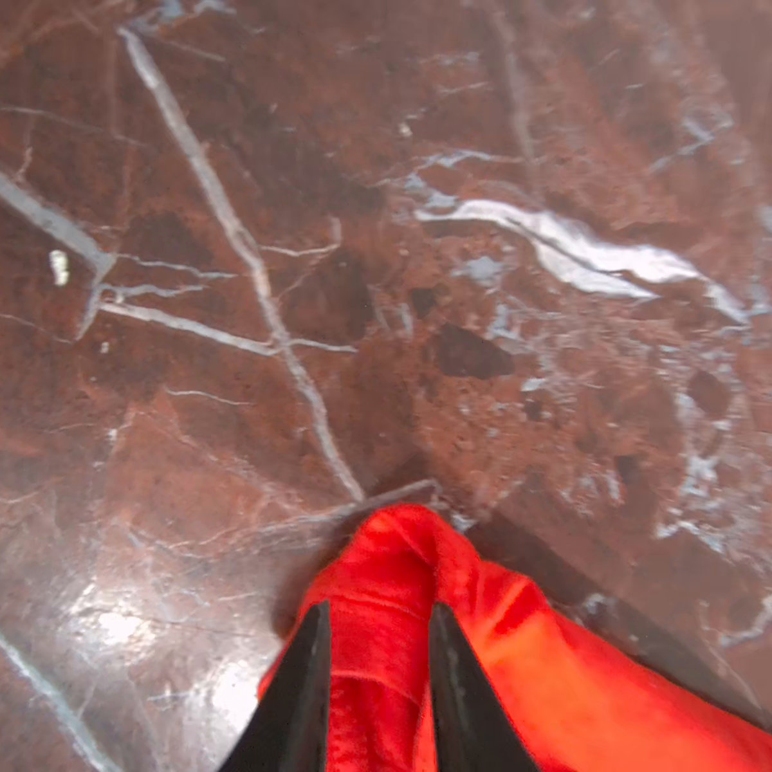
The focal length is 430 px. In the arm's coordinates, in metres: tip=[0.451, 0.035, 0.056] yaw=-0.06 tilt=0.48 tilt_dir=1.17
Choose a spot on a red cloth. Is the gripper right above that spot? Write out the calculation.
Red cloth: at (597, 714)
Spot straight below the gripper: (354, 564)
Offset right in the image: about 0.078 m
Offset up in the image: about -0.050 m
Image right, in the arm's axes = (cos(yaw), sin(yaw)) = (cos(-0.06), sin(-0.06)) = (0.998, -0.060)
Image up, in the arm's axes = (-sin(yaw), cos(yaw)) = (0.060, 0.998)
Move = offset right * image right + offset up * image up = 0.078 * (0.998, -0.060) + (-0.050) * (0.060, 0.998) = (0.075, -0.055) m
New position = tip + move = (0.451, 0.035) + (0.075, -0.055) = (0.526, -0.020) m
Length of the move = sqrt(0.075^2 + (-0.055)^2) = 0.093 m
Lined up (within 0.02 m)? 0.093 >= 0.02, so no
